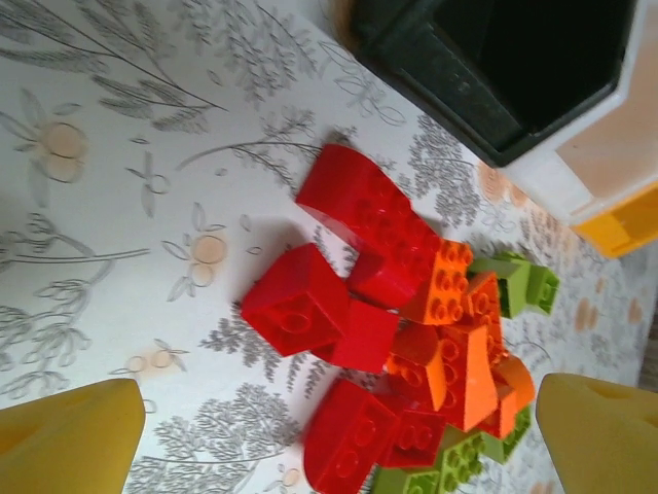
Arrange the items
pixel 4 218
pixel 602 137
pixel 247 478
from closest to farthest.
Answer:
pixel 4 218 → pixel 247 478 → pixel 602 137

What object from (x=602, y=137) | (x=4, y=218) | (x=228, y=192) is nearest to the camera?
(x=4, y=218)

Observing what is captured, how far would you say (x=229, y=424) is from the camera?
0.552ft

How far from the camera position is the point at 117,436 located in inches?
3.32

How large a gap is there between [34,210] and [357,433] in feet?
0.519

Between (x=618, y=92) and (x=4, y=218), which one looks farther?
(x=618, y=92)

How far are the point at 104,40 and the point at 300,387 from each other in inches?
6.20

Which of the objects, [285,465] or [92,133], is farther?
[285,465]

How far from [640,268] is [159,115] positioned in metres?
0.680

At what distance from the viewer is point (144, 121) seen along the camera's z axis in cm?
13.2

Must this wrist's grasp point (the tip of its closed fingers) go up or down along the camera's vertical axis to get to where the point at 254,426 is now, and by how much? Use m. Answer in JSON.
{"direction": "down", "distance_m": 0.045}

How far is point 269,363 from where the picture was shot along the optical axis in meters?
0.177

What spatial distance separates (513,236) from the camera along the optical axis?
31.1 centimetres

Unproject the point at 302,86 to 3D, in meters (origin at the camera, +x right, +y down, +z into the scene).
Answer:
(-0.013, -0.068, 0.170)

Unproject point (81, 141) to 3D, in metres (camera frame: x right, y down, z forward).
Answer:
(-0.077, -0.033, 0.122)

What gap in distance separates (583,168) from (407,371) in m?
0.199

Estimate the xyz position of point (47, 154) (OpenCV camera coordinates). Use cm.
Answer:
(-8.4, -2.7, 11.7)

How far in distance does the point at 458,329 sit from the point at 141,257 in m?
0.173

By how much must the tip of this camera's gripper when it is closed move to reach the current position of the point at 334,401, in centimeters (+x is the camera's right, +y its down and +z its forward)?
(-0.1, 4.1, 10.1)

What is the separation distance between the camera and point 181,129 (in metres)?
0.140

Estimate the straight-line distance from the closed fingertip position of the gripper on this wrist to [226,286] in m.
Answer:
0.081

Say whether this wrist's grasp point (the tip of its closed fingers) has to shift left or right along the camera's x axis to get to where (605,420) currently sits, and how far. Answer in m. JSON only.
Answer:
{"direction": "right", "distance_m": 0.048}

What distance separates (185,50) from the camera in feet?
0.451

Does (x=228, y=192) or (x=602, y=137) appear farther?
(x=602, y=137)

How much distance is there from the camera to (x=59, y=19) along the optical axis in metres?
0.114

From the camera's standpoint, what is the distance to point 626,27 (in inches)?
7.13

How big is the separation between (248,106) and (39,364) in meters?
0.113
